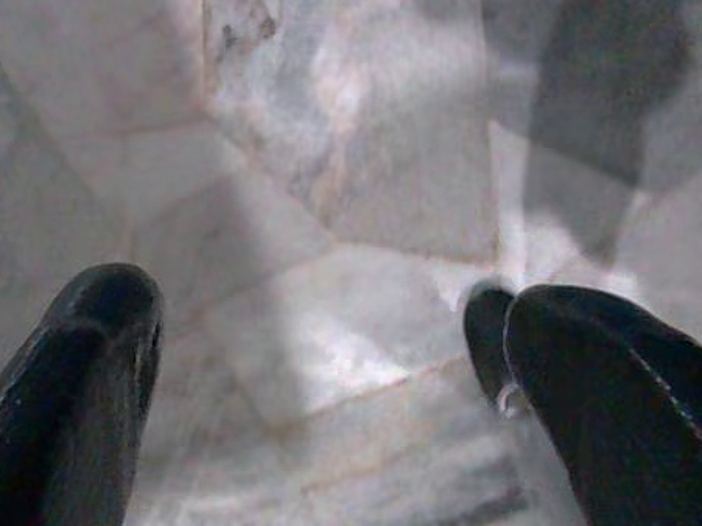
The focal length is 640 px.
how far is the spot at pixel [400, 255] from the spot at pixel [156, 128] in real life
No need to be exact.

roughly 12in

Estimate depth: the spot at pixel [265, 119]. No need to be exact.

roughly 26in

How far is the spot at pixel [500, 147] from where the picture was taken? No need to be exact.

roughly 25in

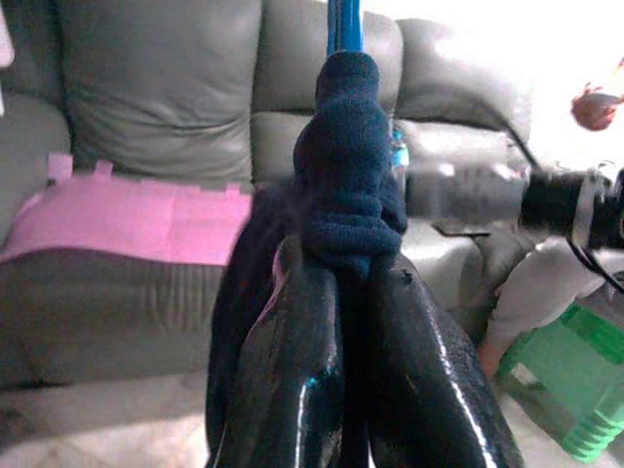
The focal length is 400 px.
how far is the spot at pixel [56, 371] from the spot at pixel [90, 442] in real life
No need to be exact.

roughly 7in

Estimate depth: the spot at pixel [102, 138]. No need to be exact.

roughly 42in

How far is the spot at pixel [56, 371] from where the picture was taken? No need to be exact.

roughly 33in

